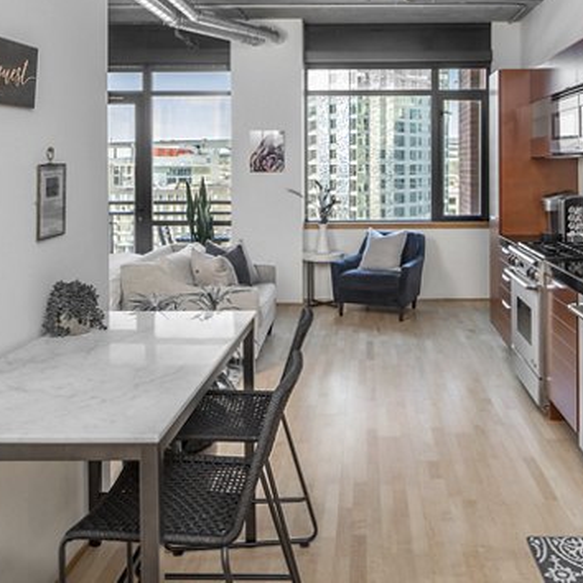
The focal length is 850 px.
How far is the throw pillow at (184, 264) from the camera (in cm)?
632.0
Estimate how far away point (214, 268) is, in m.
6.32
